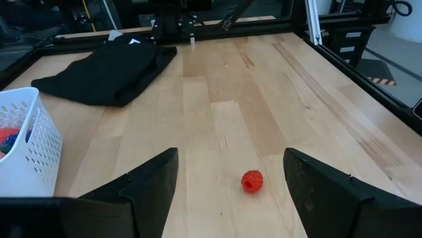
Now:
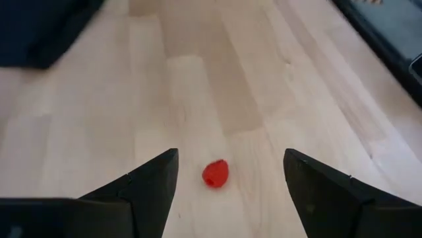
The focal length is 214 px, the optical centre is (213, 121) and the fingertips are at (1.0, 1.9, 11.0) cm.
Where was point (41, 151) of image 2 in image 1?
[114, 160]
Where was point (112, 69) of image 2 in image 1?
[169, 109]
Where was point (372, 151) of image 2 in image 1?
[391, 174]
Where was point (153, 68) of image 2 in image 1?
[200, 109]
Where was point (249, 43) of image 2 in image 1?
[275, 95]
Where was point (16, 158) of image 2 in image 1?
[95, 165]
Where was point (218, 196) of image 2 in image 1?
[254, 201]
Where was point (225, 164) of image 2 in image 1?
[259, 174]
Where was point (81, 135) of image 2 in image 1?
[143, 151]
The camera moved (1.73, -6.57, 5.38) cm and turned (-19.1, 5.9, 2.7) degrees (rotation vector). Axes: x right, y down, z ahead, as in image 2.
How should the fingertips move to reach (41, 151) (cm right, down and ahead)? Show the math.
Match in image 1: (114, 160)
Lens distortion: small
Corrected for the turn = (114, 160) rotated by (19.1, -5.9, -2.7) degrees = (87, 94)
Shift in y = 94 - 151 = -57 px
Pixels from centre = 94 - 121 = -27 px
Depth = (focal length × move down - pixels from centre × move ahead) / shift = (214 × (-6.57) - (-27) × 5.38) / (-57) = (-1405.98 - (-145.26)) / (-57) = -1260.72 / (-57) = 22.1 cm
Right of the camera = (x - centre x) × depth / focal length = (41 - 213) × 22.1 / 214 = -17.8 cm
Down from the camera = (y - centre y) × depth / focal length = (151 - 121) × 22.1 / 214 = 3.1 cm
Offset = (right, down, depth) - fingertips = (-17.8, 3.1, 22.1) - (1.0, 1.9, 11.0) = (-18.8, 1.2, 11.1) cm
Would closing now pinch that exact spot? no
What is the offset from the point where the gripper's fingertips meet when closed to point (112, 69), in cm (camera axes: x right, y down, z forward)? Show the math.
Match in image 1: (169, 109)
Lens distortion: small
Corrected for the turn = (169, 109) rotated by (19.1, -5.9, -2.7) degrees = (138, 35)
Shift in y = 35 - 69 = -34 px
Pixels from centre = 35 - 121 = -86 px
Depth = (focal length × move down - pixels from centre × move ahead) / shift = (214 × (-6.57) - (-86) × 5.38) / (-34) = (-1405.98 - (-462.68)) / (-34) = -943.3 / (-34) = 27.7 cm
Right of the camera = (x - centre x) × depth / focal length = (112 - 213) × 27.7 / 214 = -13.1 cm
Down from the camera = (y - centre y) × depth / focal length = (69 - 121) × 27.7 / 214 = -6.7 cm
Offset = (right, down, depth) - fingertips = (-13.1, -6.7, 27.7) - (1.0, 1.9, 11.0) = (-14.1, -8.6, 16.7) cm
Would closing now pinch that exact spot? no
